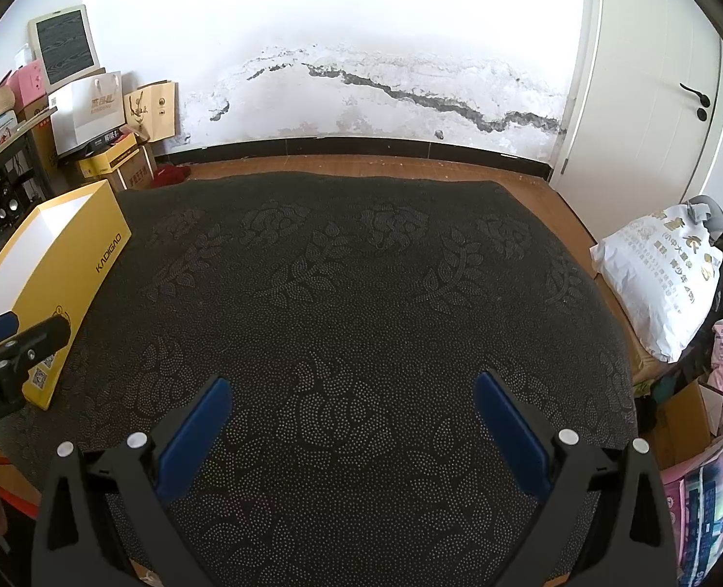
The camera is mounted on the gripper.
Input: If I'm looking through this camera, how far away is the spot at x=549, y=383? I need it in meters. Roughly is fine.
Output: About 0.24 meters from the camera.
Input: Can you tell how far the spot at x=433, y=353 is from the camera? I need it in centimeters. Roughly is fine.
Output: It's 27 centimeters away.
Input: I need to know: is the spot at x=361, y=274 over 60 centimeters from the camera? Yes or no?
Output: No.
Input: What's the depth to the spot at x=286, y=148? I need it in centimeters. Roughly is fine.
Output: 150 centimeters.
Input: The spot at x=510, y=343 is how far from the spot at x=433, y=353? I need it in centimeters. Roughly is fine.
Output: They're about 9 centimeters apart.
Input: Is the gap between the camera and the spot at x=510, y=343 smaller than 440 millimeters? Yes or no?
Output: Yes.
